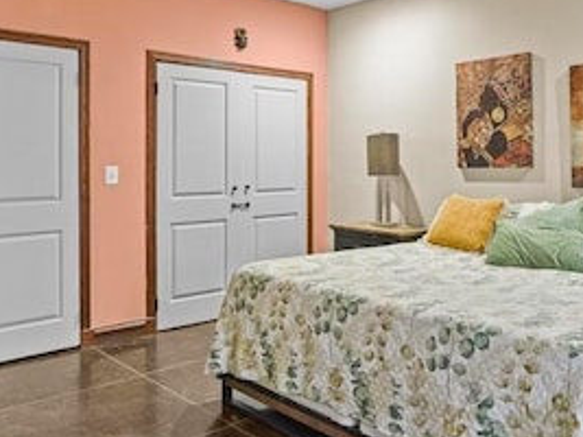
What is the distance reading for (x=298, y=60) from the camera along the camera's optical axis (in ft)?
18.2

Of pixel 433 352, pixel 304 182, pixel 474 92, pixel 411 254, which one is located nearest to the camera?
pixel 433 352

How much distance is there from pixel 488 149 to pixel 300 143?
1.80 m

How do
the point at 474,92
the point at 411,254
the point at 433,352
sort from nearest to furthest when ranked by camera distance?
the point at 433,352
the point at 411,254
the point at 474,92

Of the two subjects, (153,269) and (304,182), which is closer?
(153,269)

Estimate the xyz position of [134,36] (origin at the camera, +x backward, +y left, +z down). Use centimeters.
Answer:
(-451, 111, -132)

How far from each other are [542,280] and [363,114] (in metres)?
2.81

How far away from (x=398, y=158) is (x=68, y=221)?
2.51m

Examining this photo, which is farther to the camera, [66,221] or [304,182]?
[304,182]

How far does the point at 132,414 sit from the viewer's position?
3.36m

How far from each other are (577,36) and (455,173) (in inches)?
53.4

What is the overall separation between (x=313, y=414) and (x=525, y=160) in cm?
236

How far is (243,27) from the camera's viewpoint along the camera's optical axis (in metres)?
5.11

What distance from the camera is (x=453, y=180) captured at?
4769mm

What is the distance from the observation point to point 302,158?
565 centimetres

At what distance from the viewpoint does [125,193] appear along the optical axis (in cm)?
460

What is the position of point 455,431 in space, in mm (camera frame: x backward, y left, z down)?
(-2211, -573, 722)

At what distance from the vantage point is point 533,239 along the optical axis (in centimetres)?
336

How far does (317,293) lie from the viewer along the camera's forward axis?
2819 millimetres

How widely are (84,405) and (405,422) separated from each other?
1852 millimetres

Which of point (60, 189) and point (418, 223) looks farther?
point (418, 223)

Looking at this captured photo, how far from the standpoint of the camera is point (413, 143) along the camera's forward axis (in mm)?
5044

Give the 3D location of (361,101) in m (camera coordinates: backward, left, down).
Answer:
(-5.46, -0.63, -1.05)
